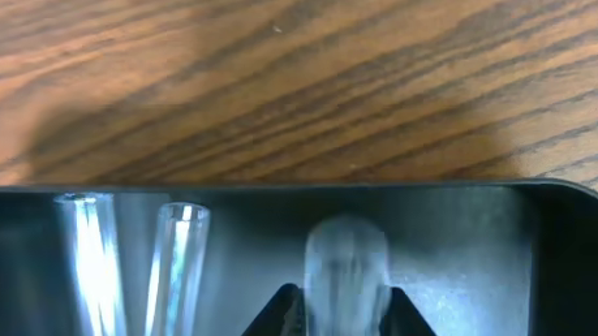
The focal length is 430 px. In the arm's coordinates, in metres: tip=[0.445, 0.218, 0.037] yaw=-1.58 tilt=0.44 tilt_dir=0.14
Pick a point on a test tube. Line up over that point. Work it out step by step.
Test tube: pixel (179, 254)
Where the gripper would land: (365, 239)
Error right in the image ≈ -0.070 m
Error up in the image ≈ -0.008 m
Image right, in the arm's axes = (cos(yaw), sin(yaw)) = (cos(-1.58), sin(-1.58)) = (-0.009, -1.000)
Image up, in the arm's axes = (-sin(yaw), cos(yaw)) = (1.000, -0.009)
Move = error right * image right + error up * image up = -0.070 * (-0.009, -1.000) + (-0.008) * (1.000, -0.009) = (-0.007, 0.070) m
New position = tip + move = (0.445, 0.218) + (-0.007, 0.070) = (0.438, 0.288) m
Length of the move = sqrt((-0.007)^2 + 0.070^2) = 0.070 m
Already lined up (within 0.02 m)? 0.070 >= 0.02, so no
